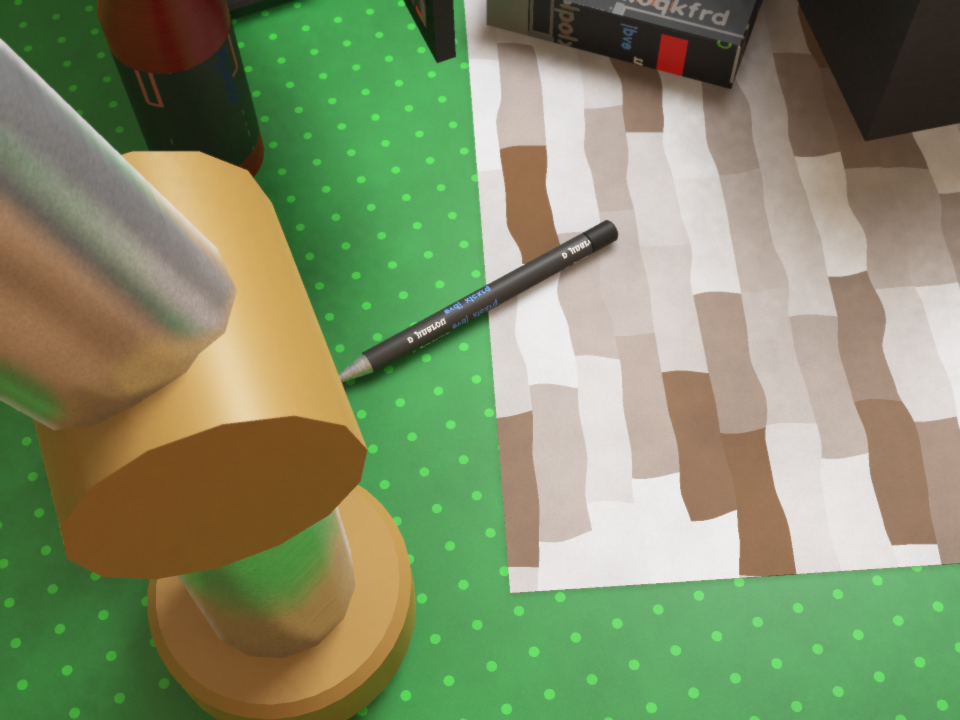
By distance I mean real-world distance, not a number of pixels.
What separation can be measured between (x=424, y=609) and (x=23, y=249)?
0.951 feet

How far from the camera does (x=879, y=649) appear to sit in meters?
0.467

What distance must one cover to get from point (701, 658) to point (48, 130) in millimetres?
330

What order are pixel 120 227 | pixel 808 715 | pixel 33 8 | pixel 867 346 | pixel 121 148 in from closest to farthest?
pixel 120 227, pixel 808 715, pixel 867 346, pixel 121 148, pixel 33 8

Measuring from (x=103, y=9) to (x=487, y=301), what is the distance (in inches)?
7.60

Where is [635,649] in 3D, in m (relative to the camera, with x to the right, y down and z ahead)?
(0.058, 0.108, 0.468)

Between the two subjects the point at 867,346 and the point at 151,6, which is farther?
the point at 867,346

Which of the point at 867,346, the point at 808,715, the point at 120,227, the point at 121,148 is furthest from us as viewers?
the point at 121,148

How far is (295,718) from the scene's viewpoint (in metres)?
0.430

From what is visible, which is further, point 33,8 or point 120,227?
point 33,8

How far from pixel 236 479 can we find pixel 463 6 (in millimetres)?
406

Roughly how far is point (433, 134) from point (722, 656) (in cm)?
27.4

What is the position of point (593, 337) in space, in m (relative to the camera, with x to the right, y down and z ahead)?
(0.048, -0.010, 0.534)

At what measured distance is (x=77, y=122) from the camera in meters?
0.236

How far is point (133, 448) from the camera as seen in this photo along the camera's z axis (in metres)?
0.261

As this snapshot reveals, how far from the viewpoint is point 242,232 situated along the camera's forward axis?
0.982 feet

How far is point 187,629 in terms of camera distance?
0.439 m

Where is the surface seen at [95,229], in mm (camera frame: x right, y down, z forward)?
(-71, -24, 232)

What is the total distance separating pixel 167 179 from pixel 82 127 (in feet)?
0.196

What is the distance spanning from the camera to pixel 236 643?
0.426 meters

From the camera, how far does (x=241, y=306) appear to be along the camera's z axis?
283 mm

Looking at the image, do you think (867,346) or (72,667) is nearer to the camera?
(72,667)

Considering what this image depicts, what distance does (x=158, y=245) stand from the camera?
0.253 m
